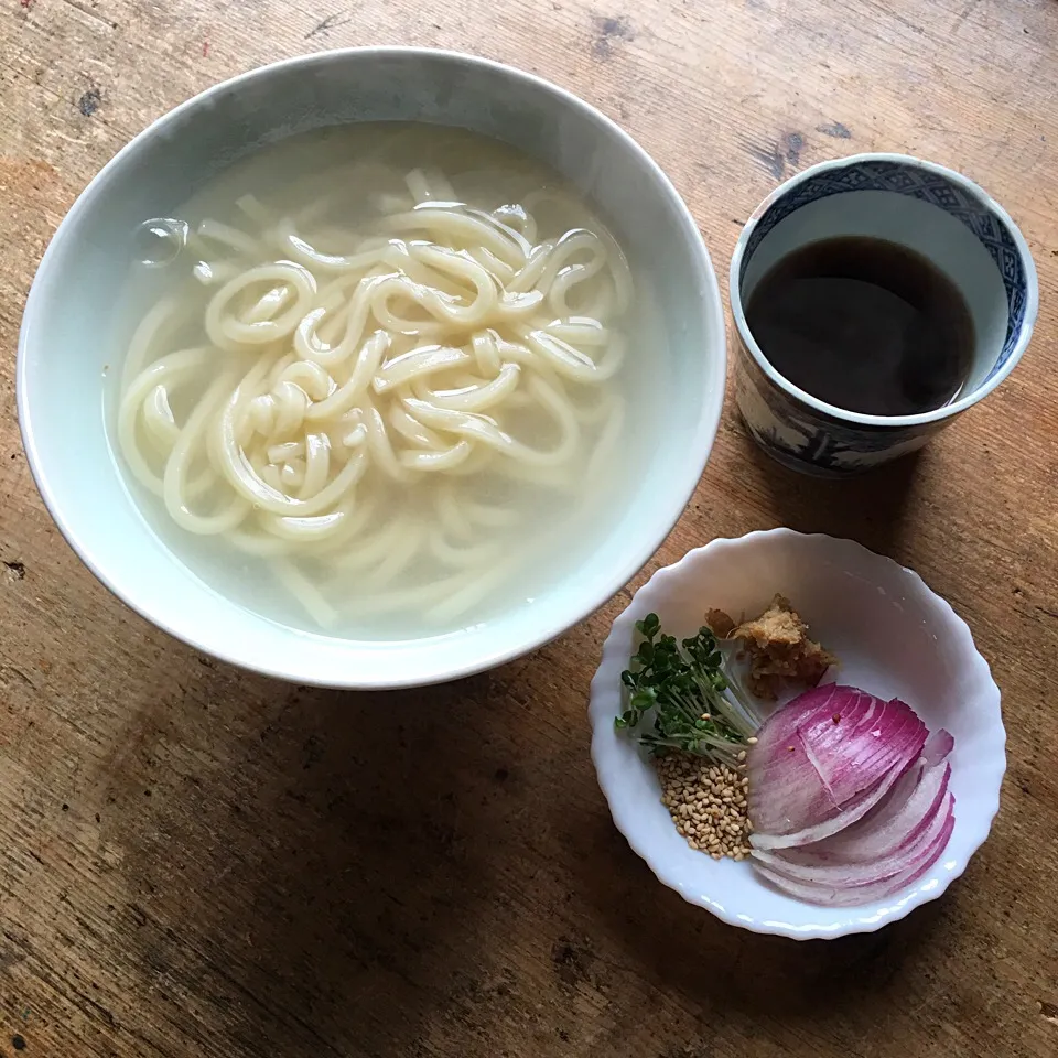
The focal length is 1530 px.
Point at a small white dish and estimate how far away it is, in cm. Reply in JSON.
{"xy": [871, 658], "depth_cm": 45.5}
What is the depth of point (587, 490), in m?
0.413
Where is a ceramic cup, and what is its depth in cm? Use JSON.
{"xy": [917, 227], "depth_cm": 44.2}
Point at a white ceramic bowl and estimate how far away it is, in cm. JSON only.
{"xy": [282, 114], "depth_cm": 40.9}
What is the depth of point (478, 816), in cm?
44.6
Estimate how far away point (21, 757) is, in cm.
44.8
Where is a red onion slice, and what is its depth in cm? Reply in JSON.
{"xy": [876, 886], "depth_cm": 43.2}
